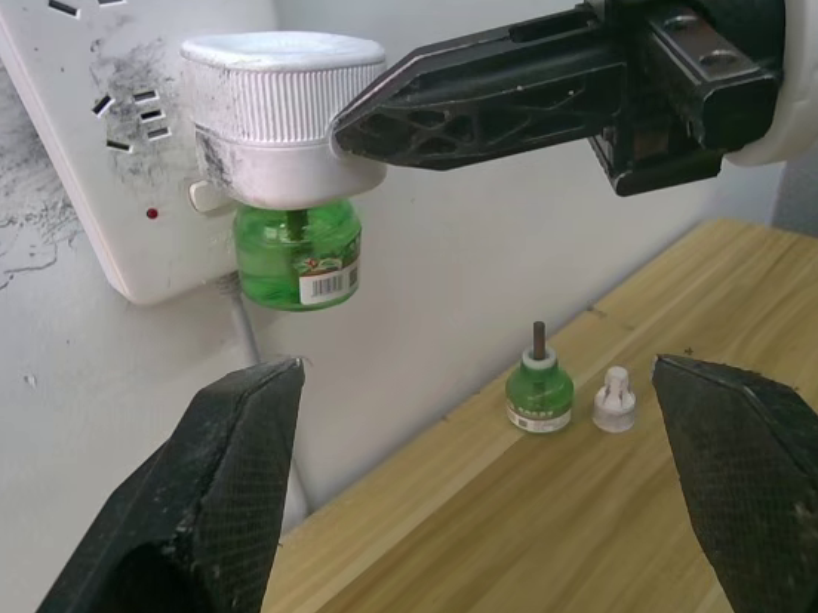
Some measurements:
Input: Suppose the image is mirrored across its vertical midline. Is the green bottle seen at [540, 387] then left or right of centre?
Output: Left.
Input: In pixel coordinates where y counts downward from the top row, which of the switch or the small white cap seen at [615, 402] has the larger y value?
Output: The small white cap.
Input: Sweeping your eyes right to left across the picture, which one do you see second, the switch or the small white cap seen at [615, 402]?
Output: The switch.
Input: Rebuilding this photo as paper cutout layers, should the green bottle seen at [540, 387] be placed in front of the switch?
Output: No.
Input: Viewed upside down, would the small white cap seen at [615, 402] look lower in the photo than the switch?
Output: No.
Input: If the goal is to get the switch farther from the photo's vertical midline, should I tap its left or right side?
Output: Right.
